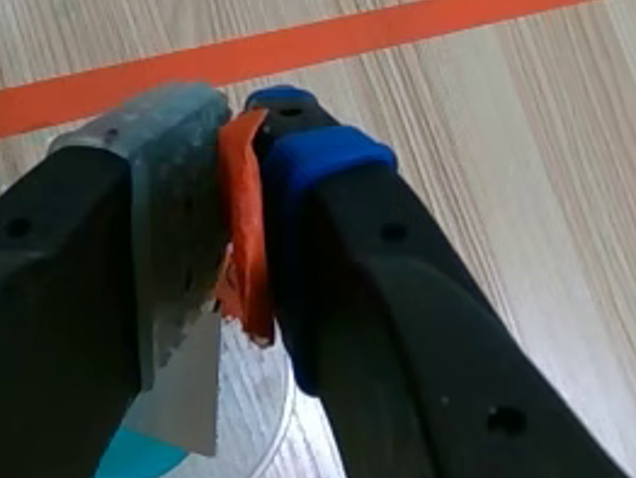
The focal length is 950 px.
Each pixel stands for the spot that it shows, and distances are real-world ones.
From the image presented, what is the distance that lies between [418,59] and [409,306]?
0.411m

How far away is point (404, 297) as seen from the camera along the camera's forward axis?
8.2 centimetres

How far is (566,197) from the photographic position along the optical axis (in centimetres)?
50.3

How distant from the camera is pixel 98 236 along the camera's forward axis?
9.8cm

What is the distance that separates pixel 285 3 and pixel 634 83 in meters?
0.213

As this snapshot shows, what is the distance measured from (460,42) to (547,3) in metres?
0.066

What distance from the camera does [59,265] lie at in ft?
0.294

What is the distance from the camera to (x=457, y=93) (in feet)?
1.585

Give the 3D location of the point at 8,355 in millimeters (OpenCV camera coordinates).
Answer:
(-26, 10, 82)

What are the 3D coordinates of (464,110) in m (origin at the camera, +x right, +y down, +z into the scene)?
(0.075, -0.066, 0.484)

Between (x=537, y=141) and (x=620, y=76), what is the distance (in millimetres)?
74

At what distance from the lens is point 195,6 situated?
1.422 feet

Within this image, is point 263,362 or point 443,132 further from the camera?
point 443,132

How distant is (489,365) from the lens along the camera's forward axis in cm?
7.4

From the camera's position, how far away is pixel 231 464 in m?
0.335

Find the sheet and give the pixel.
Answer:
[246,229]

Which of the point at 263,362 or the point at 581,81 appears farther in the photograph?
the point at 581,81
